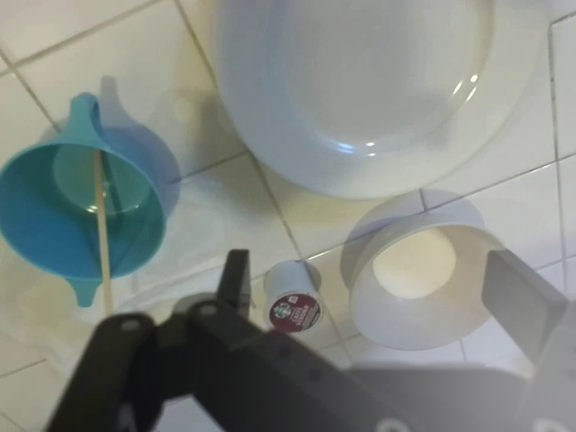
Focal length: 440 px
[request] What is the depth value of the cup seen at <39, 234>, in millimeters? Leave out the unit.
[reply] 283
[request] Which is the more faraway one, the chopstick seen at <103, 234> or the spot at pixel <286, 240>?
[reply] spot at pixel <286, 240>
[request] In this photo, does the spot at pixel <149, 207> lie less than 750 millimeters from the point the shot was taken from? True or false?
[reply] True
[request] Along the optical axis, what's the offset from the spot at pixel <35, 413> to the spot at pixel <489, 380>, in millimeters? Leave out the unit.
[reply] -343
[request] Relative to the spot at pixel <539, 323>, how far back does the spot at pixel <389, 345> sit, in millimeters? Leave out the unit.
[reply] 227
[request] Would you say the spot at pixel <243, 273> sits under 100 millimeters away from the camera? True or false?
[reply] False
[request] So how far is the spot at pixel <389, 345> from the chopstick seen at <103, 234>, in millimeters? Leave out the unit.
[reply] 232
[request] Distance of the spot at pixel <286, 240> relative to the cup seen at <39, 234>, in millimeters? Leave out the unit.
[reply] 178
